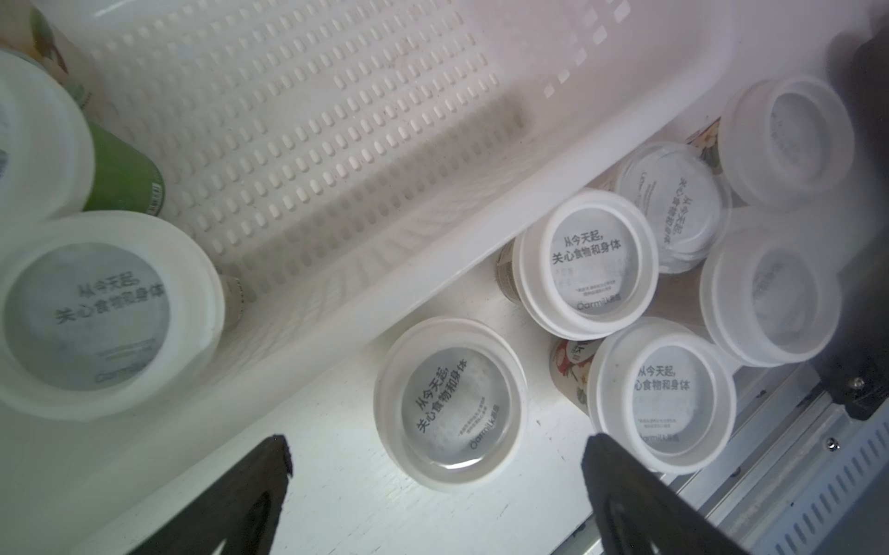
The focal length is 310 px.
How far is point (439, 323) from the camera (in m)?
0.141
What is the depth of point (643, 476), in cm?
7.4
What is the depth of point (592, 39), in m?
0.177
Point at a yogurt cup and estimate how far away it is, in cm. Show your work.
Pixel: (579, 267)
Opposite edges: (528, 311), (650, 227)
Size in pixels = √((650 − 528)² + (311 − 227)²) = 148 px
Physical size ≈ 7.0 cm
Distance from the camera = focal length × physical size ÷ size in pixels = 310 × 7.0 ÷ 148 = 14.7 cm
